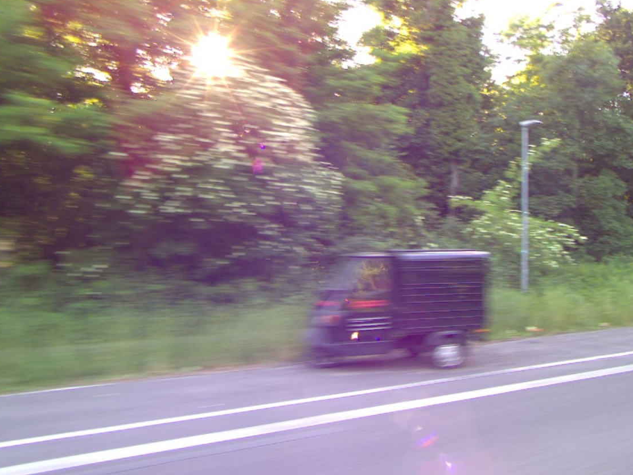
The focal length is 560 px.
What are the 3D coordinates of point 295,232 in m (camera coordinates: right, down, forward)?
(-0.50, -0.12, 13.32)

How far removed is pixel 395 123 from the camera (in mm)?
18306

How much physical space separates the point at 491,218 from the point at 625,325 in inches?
305

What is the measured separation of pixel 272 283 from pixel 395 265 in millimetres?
6268

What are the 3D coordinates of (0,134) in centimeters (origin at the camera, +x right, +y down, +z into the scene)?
(-513, -161, 909)

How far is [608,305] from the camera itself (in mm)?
13234

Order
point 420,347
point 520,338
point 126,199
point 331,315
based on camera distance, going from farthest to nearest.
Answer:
point 126,199
point 520,338
point 420,347
point 331,315

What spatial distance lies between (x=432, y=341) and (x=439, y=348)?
0.22 meters

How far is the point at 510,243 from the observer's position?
18515mm

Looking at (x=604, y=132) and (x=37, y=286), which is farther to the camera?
(x=604, y=132)

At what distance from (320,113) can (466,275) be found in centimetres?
919

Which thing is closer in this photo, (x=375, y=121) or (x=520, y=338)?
(x=520, y=338)

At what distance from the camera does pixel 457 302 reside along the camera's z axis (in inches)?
297

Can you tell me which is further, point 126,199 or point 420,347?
point 126,199

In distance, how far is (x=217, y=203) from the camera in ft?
36.2

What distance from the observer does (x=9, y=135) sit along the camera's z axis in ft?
29.9

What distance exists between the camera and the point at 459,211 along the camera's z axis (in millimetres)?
24747

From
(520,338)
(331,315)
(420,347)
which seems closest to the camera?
(331,315)

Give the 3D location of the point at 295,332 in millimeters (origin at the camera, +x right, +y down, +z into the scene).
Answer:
(-335, 1412, 8667)

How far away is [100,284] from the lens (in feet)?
37.3

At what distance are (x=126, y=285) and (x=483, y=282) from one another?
24.9ft

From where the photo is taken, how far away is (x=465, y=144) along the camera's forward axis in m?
25.6

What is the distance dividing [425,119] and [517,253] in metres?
12.5
